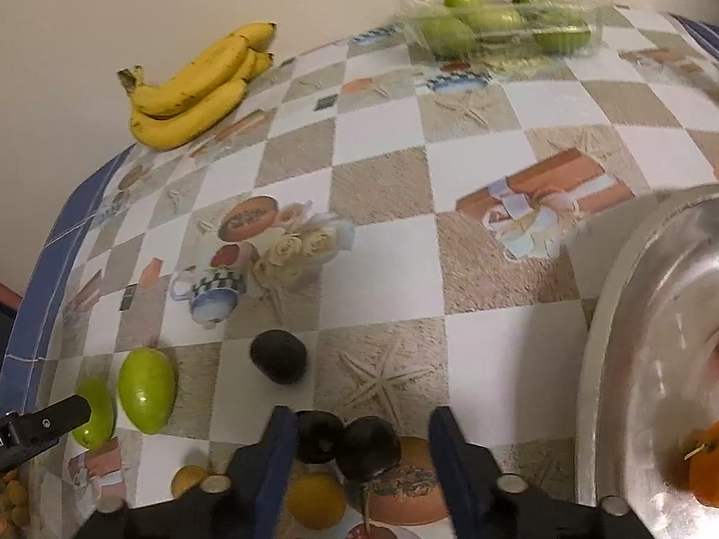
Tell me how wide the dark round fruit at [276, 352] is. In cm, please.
around 2.9 centimeters
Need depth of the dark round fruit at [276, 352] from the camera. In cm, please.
around 16.8 centimeters
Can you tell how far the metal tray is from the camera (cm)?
around 11.7 centimeters
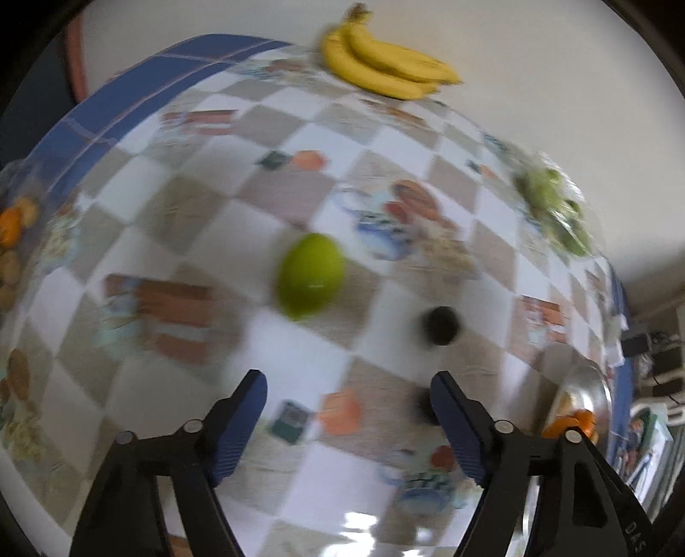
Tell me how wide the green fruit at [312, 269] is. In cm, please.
around 4.7 centimeters
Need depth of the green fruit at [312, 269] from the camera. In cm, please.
around 14.4 centimeters
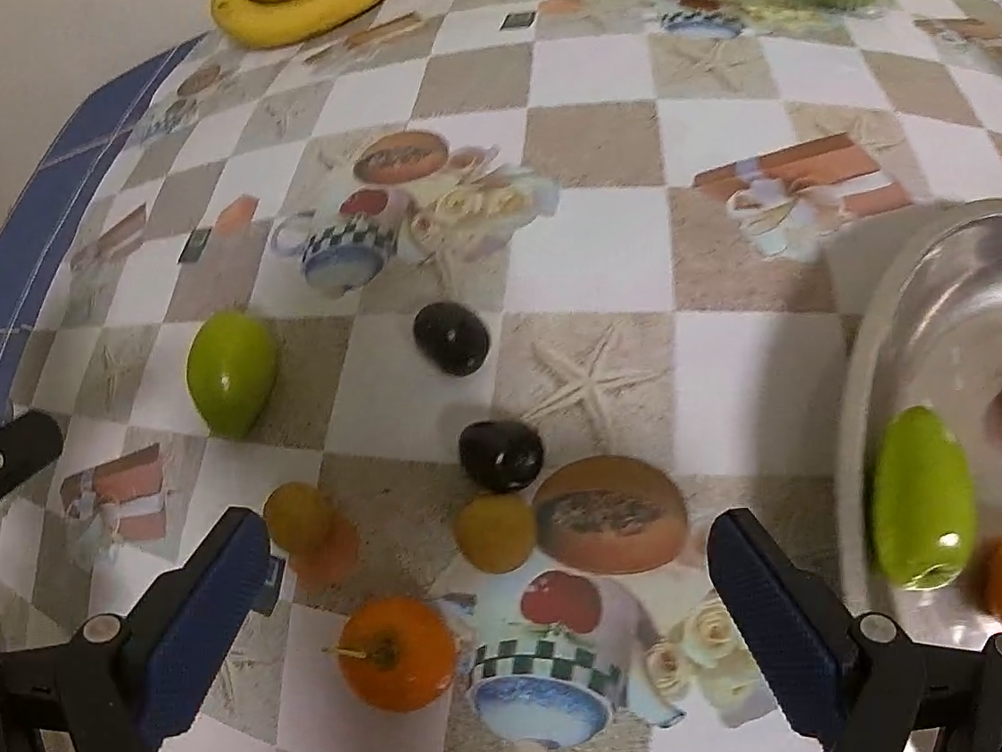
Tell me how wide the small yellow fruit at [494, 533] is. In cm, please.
around 2.5 centimeters
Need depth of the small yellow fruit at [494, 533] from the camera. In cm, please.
around 16.1 centimeters
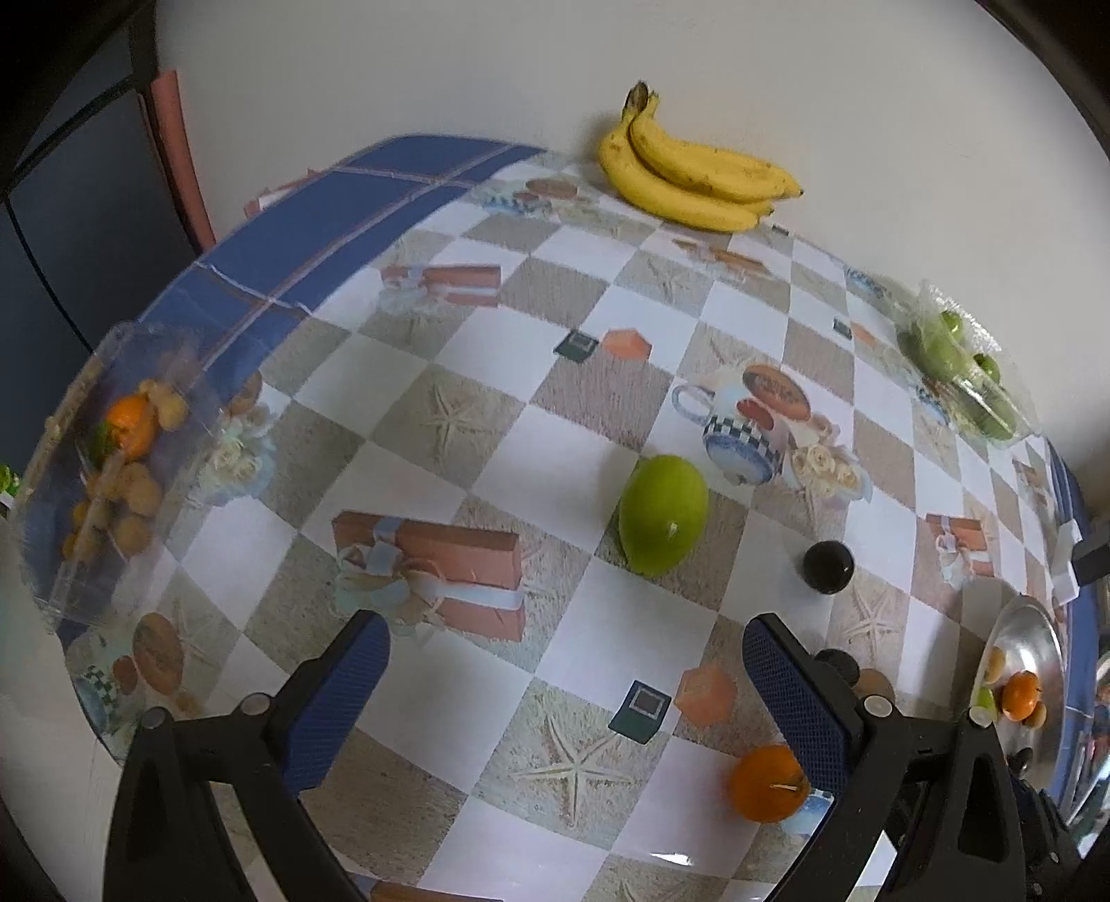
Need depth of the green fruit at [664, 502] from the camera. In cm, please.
around 17.5 centimeters
